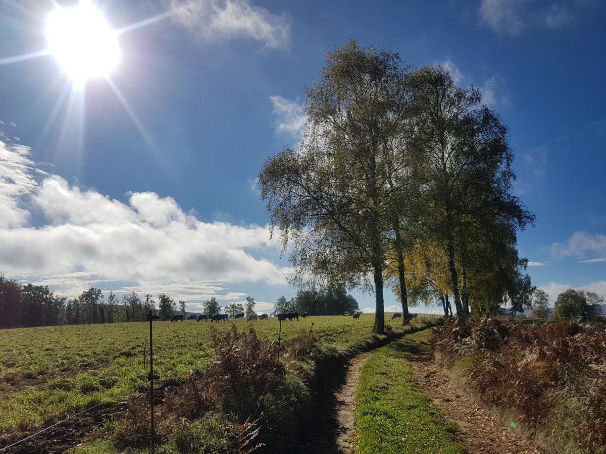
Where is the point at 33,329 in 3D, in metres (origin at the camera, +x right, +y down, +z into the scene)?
(-36.08, 13.74, 43.31)

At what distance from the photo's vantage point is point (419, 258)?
31.0 m

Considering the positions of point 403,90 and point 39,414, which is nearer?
point 39,414

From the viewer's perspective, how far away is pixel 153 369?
50.4 ft

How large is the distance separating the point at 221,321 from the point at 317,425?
5374 cm

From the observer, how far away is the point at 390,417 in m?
8.75

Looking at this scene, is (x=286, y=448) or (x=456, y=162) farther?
(x=456, y=162)

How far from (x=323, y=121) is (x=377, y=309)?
14.9 m

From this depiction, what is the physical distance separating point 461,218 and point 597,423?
2070 cm

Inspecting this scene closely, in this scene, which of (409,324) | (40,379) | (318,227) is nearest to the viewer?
(40,379)

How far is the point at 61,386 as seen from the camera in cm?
1239

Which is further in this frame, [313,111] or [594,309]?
[594,309]

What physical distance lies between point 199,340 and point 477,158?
24954 mm

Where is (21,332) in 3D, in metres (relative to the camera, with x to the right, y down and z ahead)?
(-35.00, 13.15, 40.28)

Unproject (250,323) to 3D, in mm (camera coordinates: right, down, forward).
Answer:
(-8041, 14658, 49375)

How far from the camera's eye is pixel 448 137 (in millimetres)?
24641

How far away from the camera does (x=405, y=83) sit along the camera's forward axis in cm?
2462

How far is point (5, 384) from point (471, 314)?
27.7m

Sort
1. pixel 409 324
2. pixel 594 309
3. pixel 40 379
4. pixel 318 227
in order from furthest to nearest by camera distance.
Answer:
pixel 594 309 > pixel 409 324 > pixel 318 227 > pixel 40 379

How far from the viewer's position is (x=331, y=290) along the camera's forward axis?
24453 mm

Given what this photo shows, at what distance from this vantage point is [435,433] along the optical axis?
772 centimetres

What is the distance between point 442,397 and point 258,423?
20.9 ft

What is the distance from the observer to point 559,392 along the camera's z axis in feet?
22.5
